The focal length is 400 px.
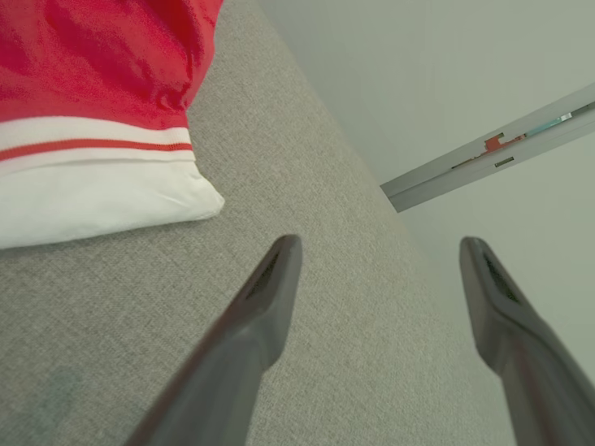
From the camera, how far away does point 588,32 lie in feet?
1.751

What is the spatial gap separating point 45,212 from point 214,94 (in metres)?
0.148

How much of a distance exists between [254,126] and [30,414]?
206 millimetres

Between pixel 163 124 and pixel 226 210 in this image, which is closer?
pixel 163 124

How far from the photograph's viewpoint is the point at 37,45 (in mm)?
155

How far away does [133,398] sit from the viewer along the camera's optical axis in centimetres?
16.6

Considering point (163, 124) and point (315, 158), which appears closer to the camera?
point (163, 124)

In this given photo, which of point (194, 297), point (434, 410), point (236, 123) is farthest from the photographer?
point (434, 410)

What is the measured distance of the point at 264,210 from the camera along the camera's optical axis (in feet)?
0.855

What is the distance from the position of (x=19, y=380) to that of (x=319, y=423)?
15.0 centimetres

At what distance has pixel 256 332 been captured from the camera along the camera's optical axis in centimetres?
7.9

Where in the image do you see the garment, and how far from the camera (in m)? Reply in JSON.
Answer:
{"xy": [22, 70], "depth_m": 0.151}

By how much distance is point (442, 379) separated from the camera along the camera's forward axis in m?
0.366

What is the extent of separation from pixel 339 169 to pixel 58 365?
0.272 meters

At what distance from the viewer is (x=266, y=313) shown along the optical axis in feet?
0.267

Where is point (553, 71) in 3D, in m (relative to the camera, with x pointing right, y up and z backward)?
(0.406, 0.244, -0.577)

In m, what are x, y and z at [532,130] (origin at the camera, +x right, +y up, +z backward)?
(0.405, 0.162, -0.634)

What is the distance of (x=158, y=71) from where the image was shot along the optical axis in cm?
18.2
